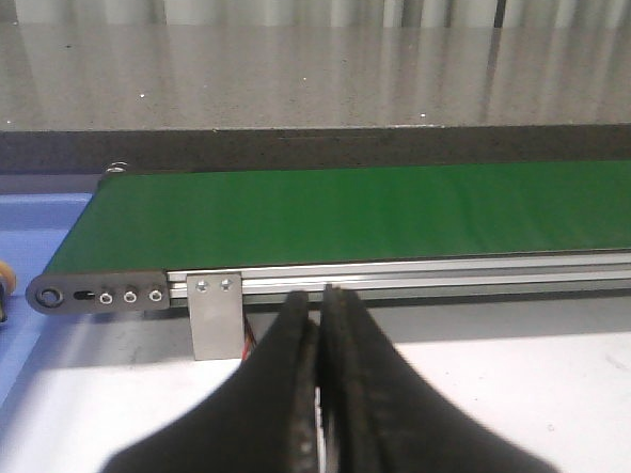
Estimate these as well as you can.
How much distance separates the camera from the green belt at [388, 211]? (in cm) 39.5 centimetres from the camera.
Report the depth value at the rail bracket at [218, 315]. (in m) The rail bracket at [218, 315] sits about 0.342 metres away.
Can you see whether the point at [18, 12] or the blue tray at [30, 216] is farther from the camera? The point at [18, 12] lies farther out.
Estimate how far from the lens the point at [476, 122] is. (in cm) 50.8 centimetres.
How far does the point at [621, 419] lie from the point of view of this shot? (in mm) The camera is 321 millimetres from the point at [621, 419].
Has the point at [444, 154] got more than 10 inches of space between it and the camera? Yes.
